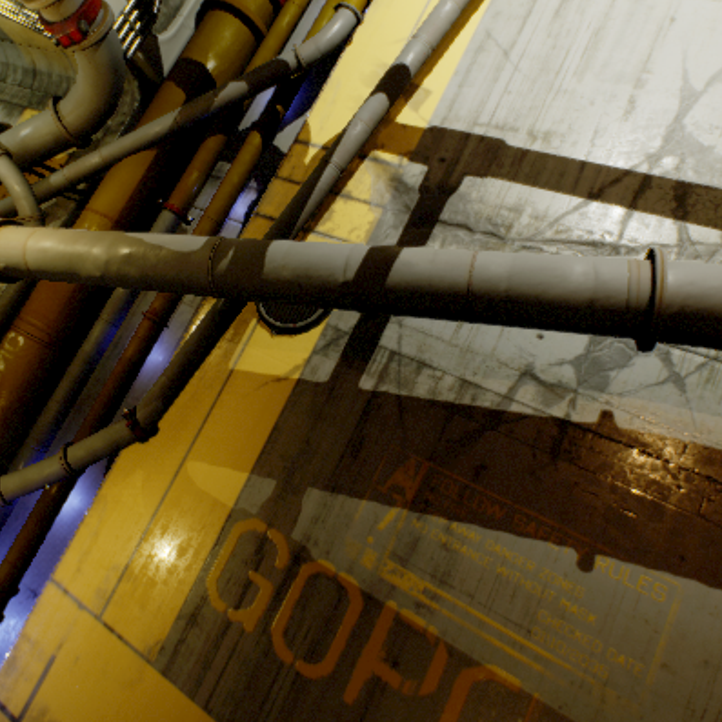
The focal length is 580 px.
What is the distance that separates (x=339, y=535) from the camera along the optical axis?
482 centimetres

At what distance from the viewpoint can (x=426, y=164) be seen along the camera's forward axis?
18.4ft

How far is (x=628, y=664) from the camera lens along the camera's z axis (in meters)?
4.18

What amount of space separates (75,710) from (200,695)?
1181 mm

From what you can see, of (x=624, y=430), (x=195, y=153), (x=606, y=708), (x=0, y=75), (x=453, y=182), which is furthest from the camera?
(x=0, y=75)

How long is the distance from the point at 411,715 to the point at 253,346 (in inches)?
124

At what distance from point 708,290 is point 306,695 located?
388 centimetres

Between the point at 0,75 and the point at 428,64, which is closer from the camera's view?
the point at 428,64

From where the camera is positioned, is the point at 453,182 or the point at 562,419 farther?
the point at 453,182

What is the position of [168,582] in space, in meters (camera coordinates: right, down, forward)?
(-1.68, 1.89, 5.02)

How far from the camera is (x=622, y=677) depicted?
13.7 feet

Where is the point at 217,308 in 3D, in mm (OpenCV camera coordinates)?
(-1333, -498, 5190)

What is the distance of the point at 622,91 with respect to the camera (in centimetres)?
536

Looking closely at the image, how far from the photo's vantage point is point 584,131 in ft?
17.5

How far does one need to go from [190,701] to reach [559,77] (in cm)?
633

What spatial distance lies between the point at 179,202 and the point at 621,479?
5.06 meters

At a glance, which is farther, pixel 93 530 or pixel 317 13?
pixel 317 13

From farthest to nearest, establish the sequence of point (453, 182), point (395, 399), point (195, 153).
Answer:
point (195, 153) > point (453, 182) > point (395, 399)

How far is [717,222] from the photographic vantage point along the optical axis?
4.84 meters

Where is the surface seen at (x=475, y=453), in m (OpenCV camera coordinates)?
(0.86, 0.70, 4.76)

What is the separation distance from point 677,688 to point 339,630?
2.21m

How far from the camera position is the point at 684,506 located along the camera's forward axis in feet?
14.3

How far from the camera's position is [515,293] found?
12.5 ft
